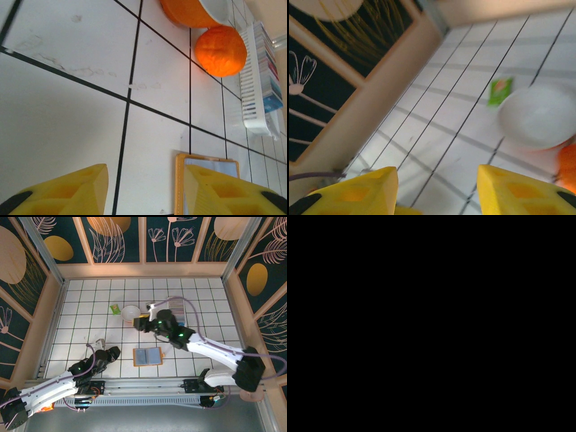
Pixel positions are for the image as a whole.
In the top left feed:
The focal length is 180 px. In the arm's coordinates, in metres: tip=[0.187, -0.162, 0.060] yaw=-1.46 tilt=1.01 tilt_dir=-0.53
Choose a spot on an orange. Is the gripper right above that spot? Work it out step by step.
Orange: at (220, 50)
Going straight down, the gripper lands at: (95, 169)
Gap right in the picture: about 0.144 m
Gap up in the picture: about 0.146 m
Picture right, in the arm's axes = (cos(yaw), sin(yaw)) = (cos(-1.46), sin(-1.46)) = (0.111, -0.994)
Picture up, in the arm's axes = (-sin(yaw), cos(yaw)) = (0.994, 0.111)
Move = gap right * picture right + gap up * picture up = 0.144 * (0.111, -0.994) + 0.146 * (0.994, 0.111) = (0.161, -0.127) m
Goal = tip + move = (0.187, -0.162) + (0.161, -0.127) = (0.348, -0.289) m
Distance to move = sqrt(0.161^2 + (-0.127)^2) = 0.205 m
Lined up (within 0.02 m)? 0.205 >= 0.02, so no
